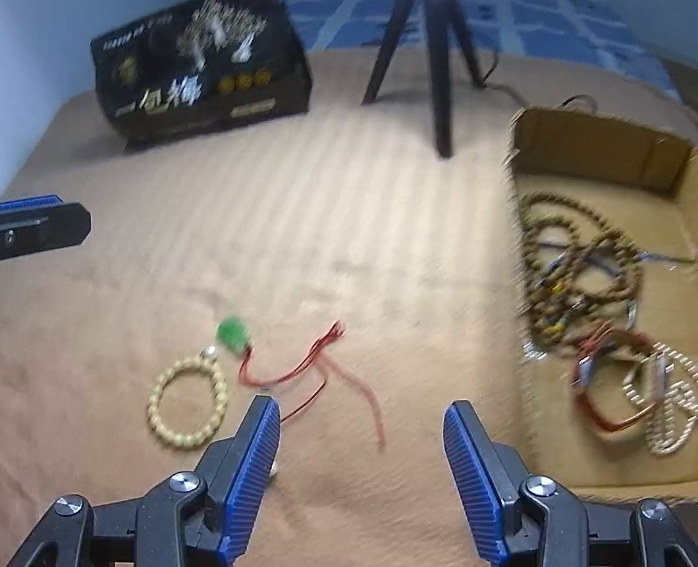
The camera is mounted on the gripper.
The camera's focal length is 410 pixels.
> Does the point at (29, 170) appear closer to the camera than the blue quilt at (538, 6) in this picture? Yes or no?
yes
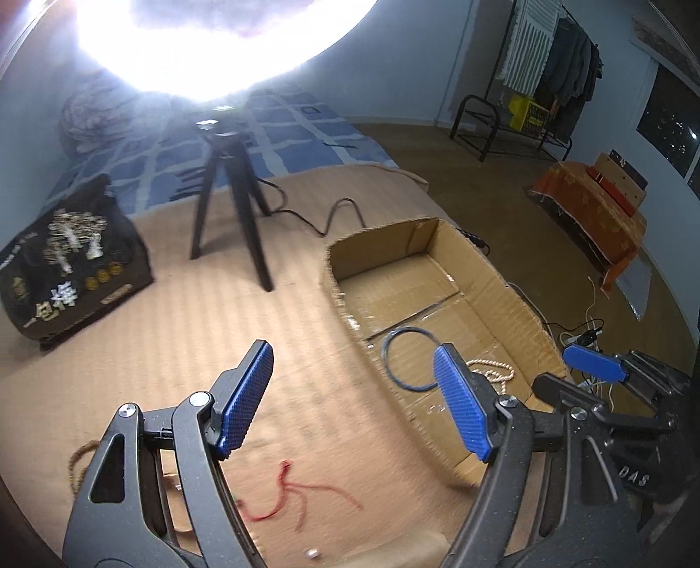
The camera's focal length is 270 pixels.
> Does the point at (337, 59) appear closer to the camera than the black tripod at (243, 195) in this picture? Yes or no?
no
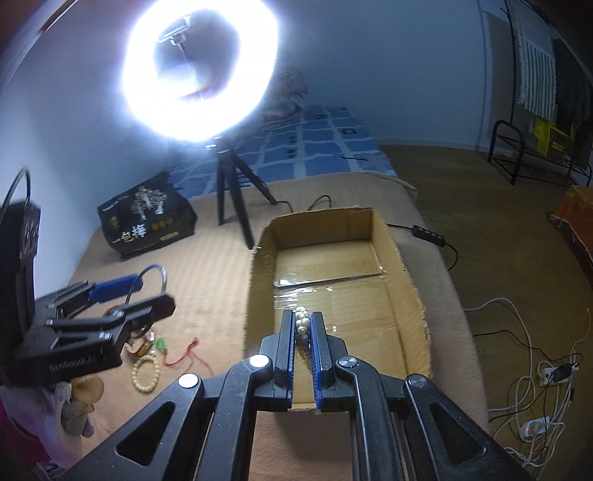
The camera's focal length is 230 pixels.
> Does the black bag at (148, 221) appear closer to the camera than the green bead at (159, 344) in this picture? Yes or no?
no
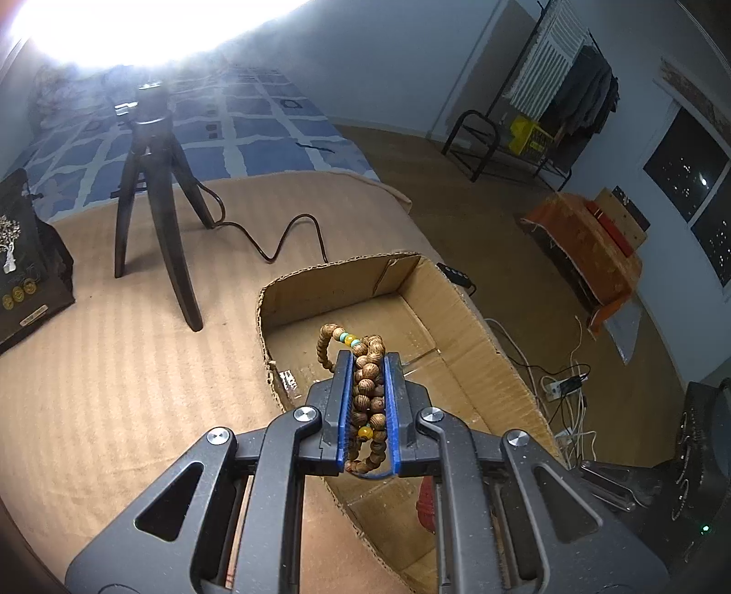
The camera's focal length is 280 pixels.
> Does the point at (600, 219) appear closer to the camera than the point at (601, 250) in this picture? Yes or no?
no
